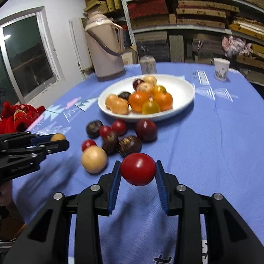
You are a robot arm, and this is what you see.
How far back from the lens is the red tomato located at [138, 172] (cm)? 10.0 centimetres.
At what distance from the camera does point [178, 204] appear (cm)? About 6.3 centimetres from the camera.
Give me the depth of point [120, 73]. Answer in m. 0.584 metres, roughly.
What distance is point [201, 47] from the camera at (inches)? Point [201, 47] sits about 37.9 inches away.
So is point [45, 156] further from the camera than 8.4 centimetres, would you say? yes
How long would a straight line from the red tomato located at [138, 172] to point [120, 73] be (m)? That's roughly 0.590 metres.
